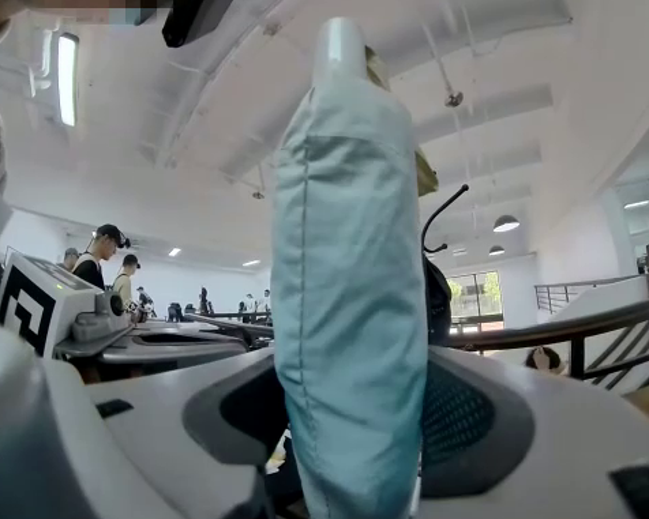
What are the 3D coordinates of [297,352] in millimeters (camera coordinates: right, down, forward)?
(-9, 29, 62)

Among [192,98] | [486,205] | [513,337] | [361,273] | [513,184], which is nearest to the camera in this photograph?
[361,273]

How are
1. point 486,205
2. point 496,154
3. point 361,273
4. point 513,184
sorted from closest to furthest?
point 361,273
point 496,154
point 513,184
point 486,205

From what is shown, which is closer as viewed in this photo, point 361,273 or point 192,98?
point 361,273

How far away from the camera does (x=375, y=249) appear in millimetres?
62

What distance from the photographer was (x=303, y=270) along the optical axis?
64 mm

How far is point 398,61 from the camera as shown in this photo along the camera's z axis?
5.396ft

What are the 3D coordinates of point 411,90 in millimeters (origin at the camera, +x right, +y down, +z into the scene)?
(1071, -2243, 2079)

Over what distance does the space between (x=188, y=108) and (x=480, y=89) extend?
384.0 centimetres

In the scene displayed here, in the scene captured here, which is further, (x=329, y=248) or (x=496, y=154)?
(x=496, y=154)

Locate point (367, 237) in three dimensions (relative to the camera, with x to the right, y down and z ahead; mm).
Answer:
(13, -7, 61)

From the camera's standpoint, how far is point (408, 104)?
2315 millimetres

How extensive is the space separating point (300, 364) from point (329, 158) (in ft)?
0.216

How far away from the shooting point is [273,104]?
2379mm

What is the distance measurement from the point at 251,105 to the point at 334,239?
3250 millimetres

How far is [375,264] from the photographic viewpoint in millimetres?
61

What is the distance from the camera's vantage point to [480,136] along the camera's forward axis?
100.56 inches

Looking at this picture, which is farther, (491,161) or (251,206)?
(251,206)

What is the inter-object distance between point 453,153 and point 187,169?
4907mm

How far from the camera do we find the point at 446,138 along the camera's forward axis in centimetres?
273.9

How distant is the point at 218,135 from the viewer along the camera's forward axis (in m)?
2.783

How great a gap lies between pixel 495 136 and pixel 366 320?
169.15 inches

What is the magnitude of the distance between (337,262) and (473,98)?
3595 millimetres
